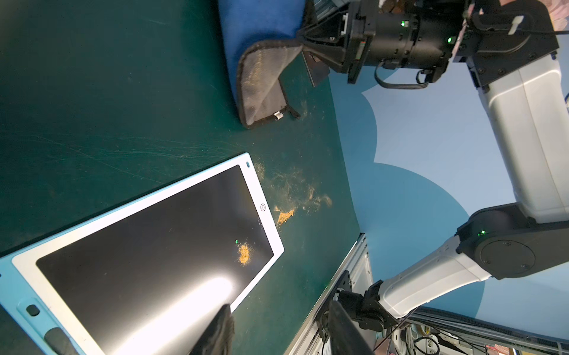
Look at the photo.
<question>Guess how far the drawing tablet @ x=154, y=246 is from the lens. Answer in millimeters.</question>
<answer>Around 219 mm.</answer>
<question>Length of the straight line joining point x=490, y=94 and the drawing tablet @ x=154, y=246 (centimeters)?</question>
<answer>Around 41.6 cm.</answer>
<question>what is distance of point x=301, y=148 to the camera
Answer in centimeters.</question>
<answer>Around 45.8 cm.</answer>
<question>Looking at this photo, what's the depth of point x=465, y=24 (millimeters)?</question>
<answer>Around 224 mm.</answer>
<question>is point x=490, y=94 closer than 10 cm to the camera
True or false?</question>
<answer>False.</answer>
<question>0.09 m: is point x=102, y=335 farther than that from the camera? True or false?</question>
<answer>True.</answer>
